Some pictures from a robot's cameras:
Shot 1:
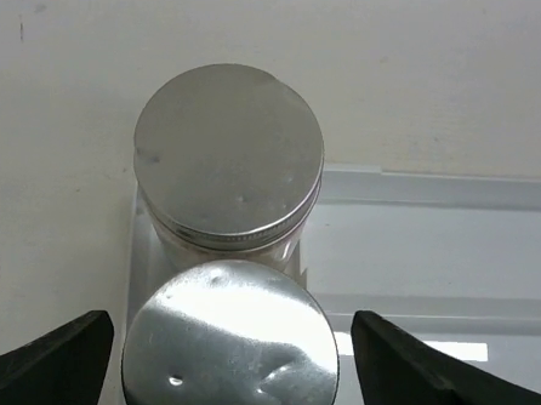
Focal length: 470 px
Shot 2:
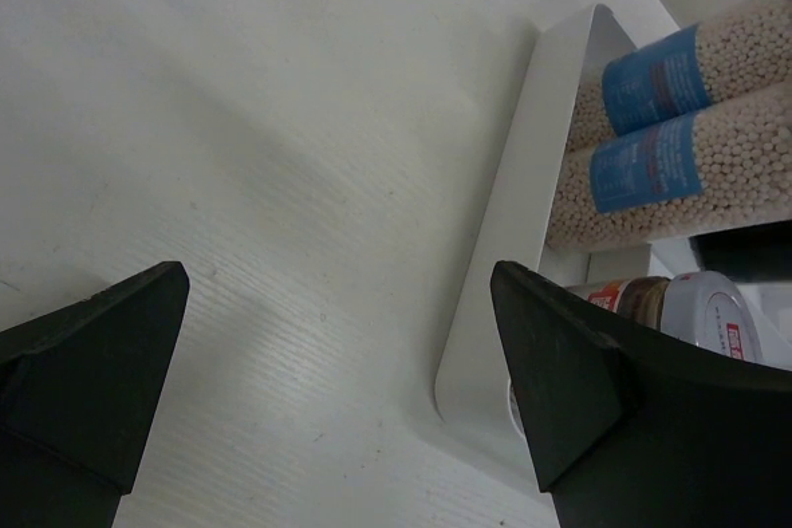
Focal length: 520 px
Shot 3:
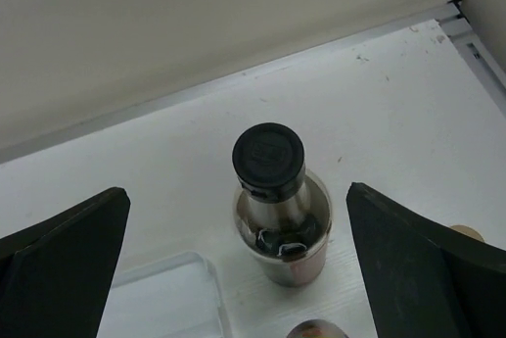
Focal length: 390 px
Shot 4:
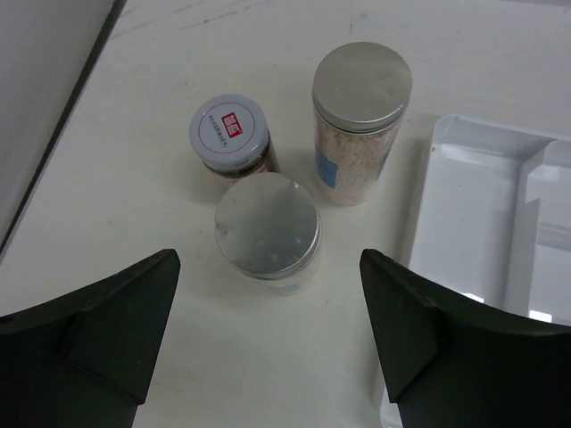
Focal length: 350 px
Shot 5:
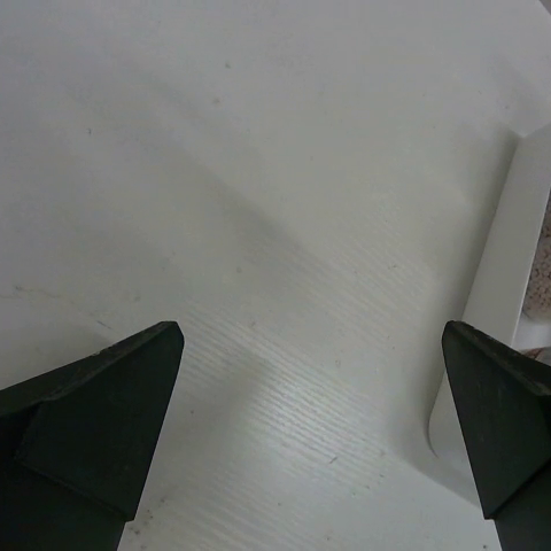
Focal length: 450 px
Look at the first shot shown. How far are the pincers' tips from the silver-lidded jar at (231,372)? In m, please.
0.027 m.
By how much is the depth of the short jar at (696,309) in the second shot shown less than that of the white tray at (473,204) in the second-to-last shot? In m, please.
0.131 m.
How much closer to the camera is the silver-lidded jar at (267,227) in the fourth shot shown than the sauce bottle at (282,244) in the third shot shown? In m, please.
0.030 m.
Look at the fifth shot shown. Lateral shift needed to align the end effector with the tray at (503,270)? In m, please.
Right: 0.113 m.
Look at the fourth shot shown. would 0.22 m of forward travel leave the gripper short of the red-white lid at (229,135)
Nope.
